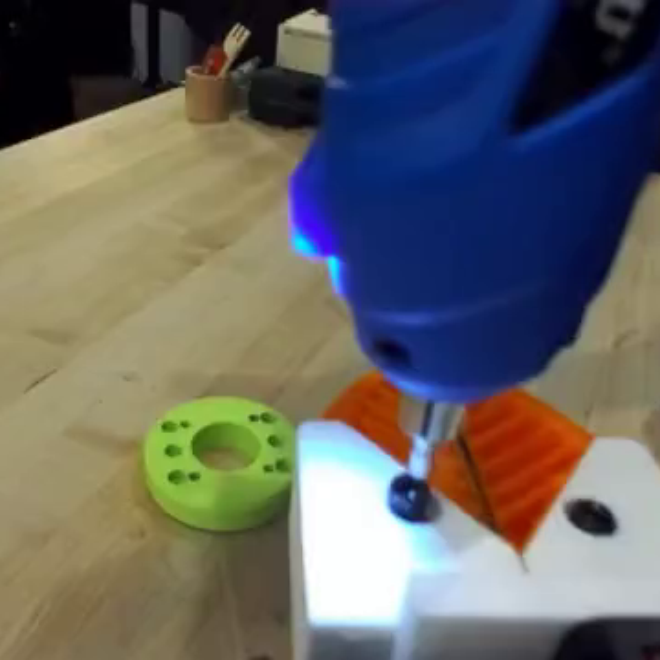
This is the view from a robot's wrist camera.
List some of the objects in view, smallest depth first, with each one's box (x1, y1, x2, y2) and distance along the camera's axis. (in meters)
- lime green plastic ring: [143, 396, 293, 532], 0.339 m
- wooden fork: [216, 24, 251, 77], 0.832 m
- wooden cup: [185, 66, 231, 123], 0.845 m

